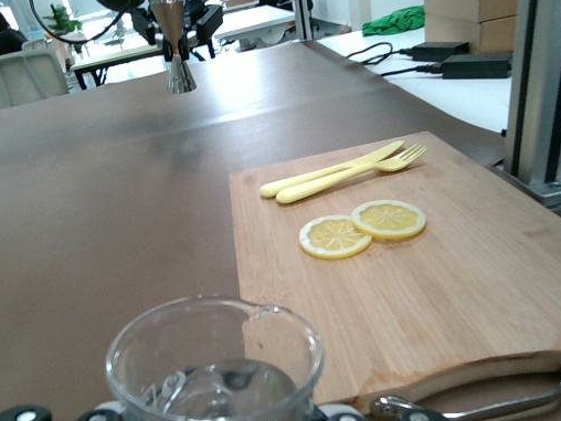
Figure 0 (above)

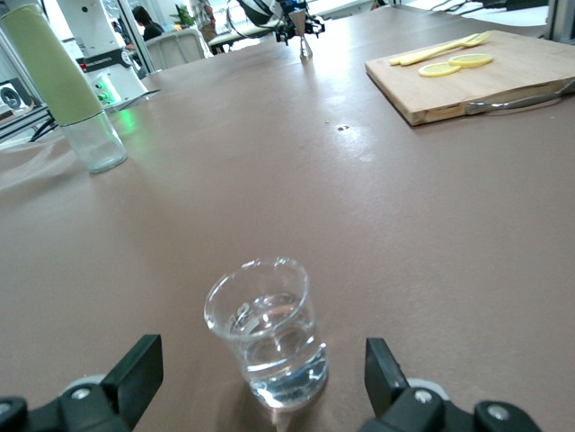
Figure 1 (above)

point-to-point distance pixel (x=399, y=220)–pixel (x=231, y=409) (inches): 6.9
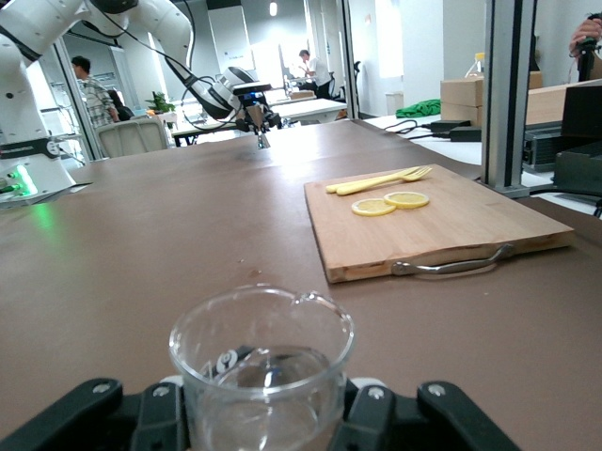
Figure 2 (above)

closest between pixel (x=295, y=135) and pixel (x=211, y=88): pixel (x=211, y=88)
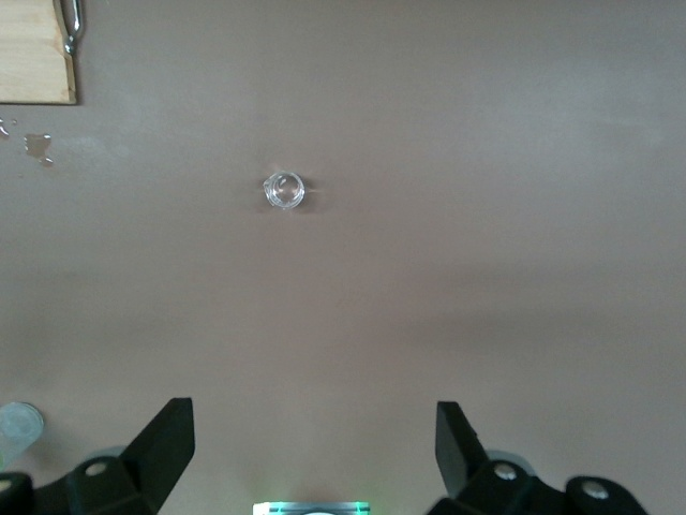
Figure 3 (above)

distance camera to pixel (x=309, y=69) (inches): 21.8
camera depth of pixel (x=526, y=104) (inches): 22.7
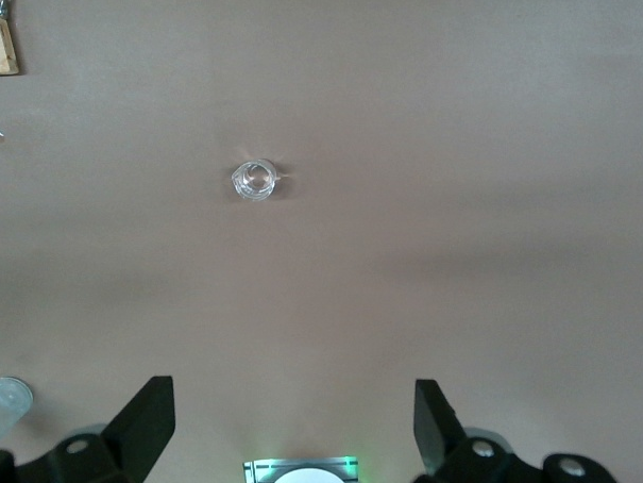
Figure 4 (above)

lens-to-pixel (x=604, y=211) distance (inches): 22.9
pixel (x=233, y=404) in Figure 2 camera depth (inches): 4.2
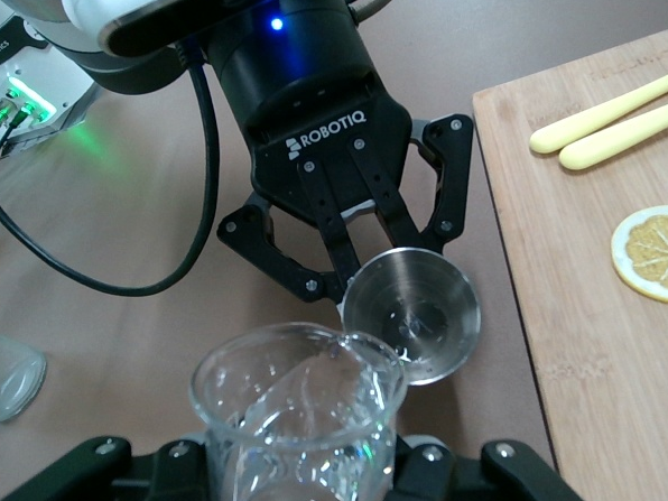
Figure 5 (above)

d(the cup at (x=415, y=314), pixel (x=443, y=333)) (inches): 0.5
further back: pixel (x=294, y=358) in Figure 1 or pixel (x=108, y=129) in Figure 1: pixel (x=108, y=129) in Figure 1
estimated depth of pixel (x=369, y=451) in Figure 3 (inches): 26.9
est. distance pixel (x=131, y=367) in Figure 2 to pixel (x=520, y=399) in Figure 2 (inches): 10.3
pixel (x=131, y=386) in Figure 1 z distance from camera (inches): 4.8
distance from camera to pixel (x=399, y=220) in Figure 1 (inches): 10.5
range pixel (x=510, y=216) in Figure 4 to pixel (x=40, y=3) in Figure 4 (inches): 26.1
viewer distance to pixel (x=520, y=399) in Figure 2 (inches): 7.9
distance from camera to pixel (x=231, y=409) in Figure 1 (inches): 6.9
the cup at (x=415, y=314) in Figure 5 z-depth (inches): 7.1
